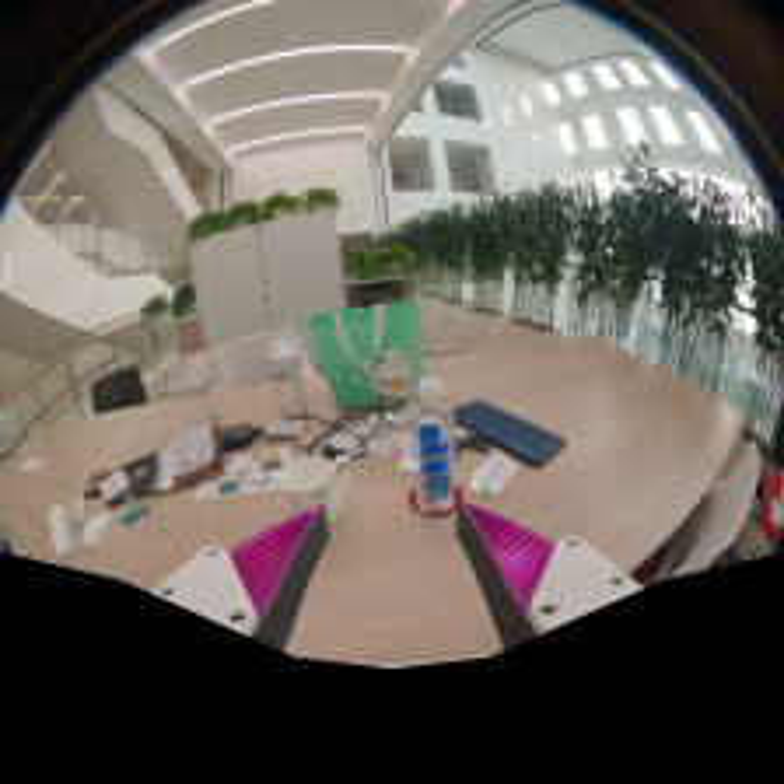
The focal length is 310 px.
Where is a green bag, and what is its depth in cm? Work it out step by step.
Pixel: (369, 358)
Edge pixels: (322, 362), (419, 348)
Span in the image = √((419 − 322)² + (362 − 348)²) = 98 px
Real span ≈ 25.5 cm
Distance from the camera = focal length × real span / span in the image = 310 × 25.5 / 98 = 80.7 cm
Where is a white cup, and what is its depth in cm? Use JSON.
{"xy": [309, 484], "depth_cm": 40.5}
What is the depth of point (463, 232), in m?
3.54
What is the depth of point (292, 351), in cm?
72.4
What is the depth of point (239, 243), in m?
2.49
